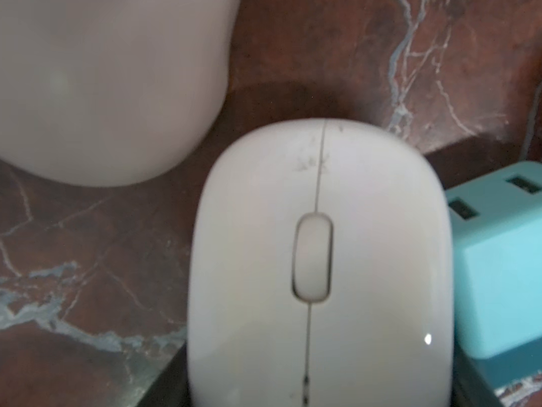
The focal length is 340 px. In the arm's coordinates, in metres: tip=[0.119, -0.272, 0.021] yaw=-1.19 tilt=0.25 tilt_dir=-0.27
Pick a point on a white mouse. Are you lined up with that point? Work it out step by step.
White mouse: at (322, 324)
Where the gripper would land: (315, 315)
Gap right in the picture ~ -0.002 m
Gap up in the picture ~ 0.027 m (measured parallel to the ground, though from here the point appears below the landing spot)
Picture right, in the arm's axes = (cos(yaw), sin(yaw)) = (cos(-1.19), sin(-1.19)) = (0.372, -0.928)
Picture up, in the arm's axes = (-sin(yaw), cos(yaw)) = (0.928, 0.372)
Move = gap right * picture right + gap up * picture up = -0.002 * (0.372, -0.928) + 0.027 * (0.928, 0.372) = (0.024, 0.012) m
Target = tip + move = (0.119, -0.272) + (0.024, 0.012) = (0.143, -0.260) m
Distance to move = sqrt(0.024**2 + 0.012**2) = 0.027 m
Lined up (within 0.02 m)? 0.027 >= 0.02, so no
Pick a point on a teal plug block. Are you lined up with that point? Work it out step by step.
Teal plug block: at (530, 274)
Where the gripper would land: (315, 315)
Gap right in the picture ~ 0.050 m
Gap up in the picture ~ 0.026 m
Picture right, in the arm's axes = (cos(yaw), sin(yaw)) = (cos(-1.19), sin(-1.19)) = (0.372, -0.928)
Picture up, in the arm's axes = (-sin(yaw), cos(yaw)) = (0.928, 0.372)
Move = gap right * picture right + gap up * picture up = 0.050 * (0.372, -0.928) + 0.026 * (0.928, 0.372) = (0.043, -0.037) m
Target = tip + move = (0.119, -0.272) + (0.043, -0.037) = (0.162, -0.309) m
Distance to move = sqrt(0.043**2 + (-0.037)**2) = 0.057 m
Lined up (within 0.02 m)? 0.057 >= 0.02, so no
